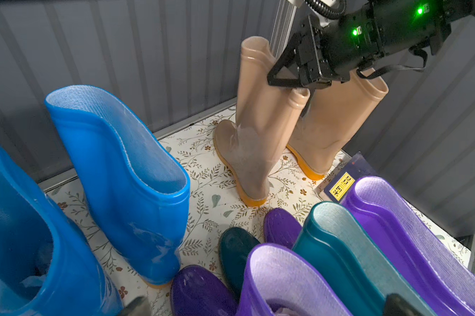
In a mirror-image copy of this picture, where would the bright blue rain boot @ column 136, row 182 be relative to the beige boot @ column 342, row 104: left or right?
Right
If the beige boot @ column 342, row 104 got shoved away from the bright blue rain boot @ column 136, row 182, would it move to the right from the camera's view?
Yes
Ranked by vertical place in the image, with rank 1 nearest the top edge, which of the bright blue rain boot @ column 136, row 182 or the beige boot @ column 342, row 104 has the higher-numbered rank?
The bright blue rain boot
